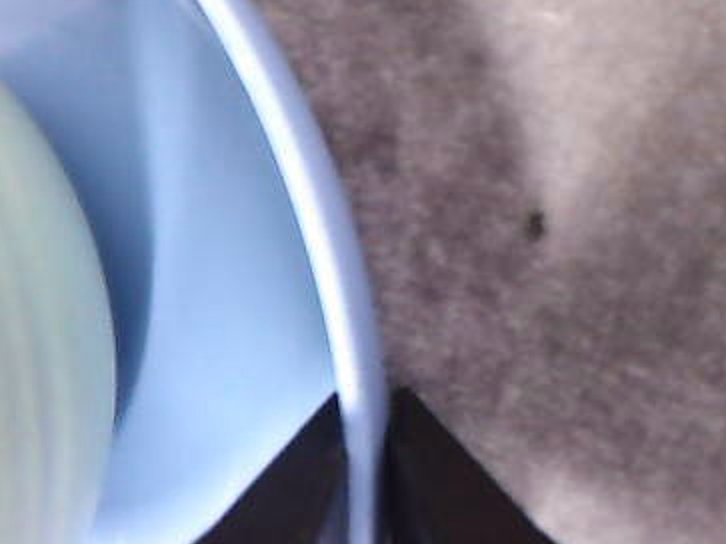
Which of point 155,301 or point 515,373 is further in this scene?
point 155,301

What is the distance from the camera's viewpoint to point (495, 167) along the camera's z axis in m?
0.120

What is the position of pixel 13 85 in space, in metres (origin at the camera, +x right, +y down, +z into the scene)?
(-0.066, -0.035, 0.169)

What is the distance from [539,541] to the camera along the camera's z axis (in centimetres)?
8.5

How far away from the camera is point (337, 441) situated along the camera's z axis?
4.21 inches

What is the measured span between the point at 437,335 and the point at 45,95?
8.8 centimetres

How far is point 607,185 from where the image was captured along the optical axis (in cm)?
11.2

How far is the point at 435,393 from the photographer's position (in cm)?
13.2

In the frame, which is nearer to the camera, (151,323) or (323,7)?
(323,7)

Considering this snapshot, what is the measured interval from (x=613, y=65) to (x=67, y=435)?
0.293 feet

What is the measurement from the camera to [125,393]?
167mm

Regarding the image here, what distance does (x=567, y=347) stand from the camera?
4.69 inches

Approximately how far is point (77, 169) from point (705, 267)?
0.110m

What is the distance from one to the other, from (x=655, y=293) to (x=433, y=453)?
0.112 feet

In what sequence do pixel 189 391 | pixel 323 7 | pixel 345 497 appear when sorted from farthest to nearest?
1. pixel 189 391
2. pixel 323 7
3. pixel 345 497

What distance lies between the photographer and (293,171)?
108 mm

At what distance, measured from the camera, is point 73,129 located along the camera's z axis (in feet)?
0.534

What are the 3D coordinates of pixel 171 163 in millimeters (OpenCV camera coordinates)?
(-32, -18, 151)

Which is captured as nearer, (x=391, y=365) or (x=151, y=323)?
(x=391, y=365)

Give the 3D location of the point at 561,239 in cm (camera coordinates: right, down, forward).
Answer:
(2.6, -0.4, 11.7)

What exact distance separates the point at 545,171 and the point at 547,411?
32 mm

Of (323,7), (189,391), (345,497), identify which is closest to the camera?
(345,497)
